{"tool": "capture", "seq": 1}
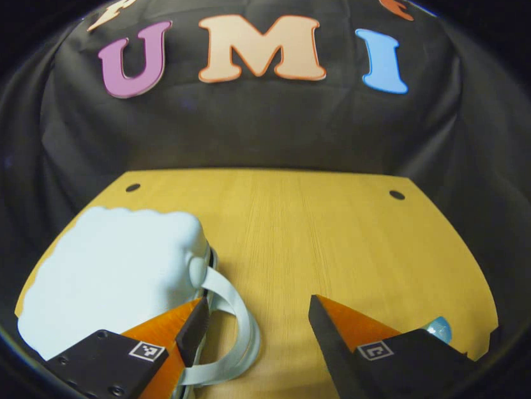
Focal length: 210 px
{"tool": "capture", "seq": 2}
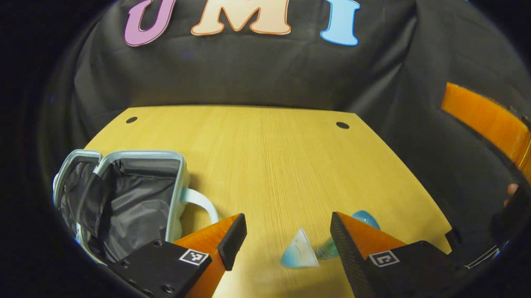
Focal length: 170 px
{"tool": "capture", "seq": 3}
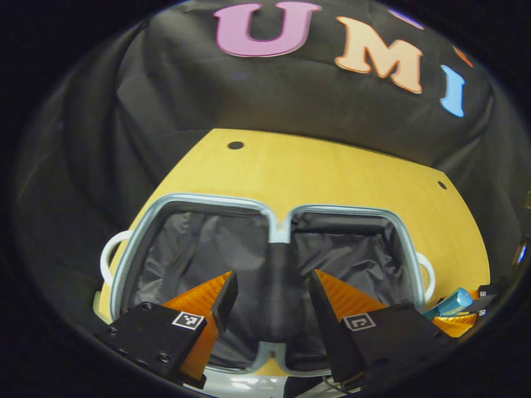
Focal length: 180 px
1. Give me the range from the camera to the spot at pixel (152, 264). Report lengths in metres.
0.213
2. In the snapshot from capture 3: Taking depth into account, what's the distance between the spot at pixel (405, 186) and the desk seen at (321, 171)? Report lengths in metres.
0.298
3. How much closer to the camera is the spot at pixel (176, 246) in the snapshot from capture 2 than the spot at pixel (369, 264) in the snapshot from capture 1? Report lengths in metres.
0.247
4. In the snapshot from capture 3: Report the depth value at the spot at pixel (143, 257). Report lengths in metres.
0.214
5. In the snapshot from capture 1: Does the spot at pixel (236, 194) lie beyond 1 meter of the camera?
no
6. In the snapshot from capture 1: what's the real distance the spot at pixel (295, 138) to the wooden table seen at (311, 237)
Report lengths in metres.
0.349
